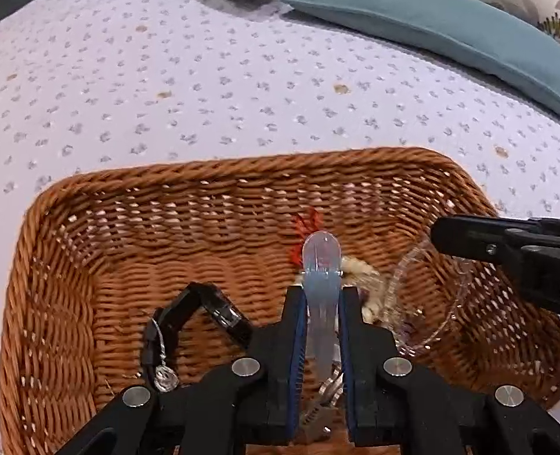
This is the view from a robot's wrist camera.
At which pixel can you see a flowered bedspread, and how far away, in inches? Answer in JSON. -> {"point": [158, 85], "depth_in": 15.8}
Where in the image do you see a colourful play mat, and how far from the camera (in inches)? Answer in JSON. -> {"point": null, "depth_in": null}
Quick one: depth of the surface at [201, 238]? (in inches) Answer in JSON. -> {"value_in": 9.1}
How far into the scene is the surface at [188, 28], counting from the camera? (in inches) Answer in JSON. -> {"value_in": 19.8}
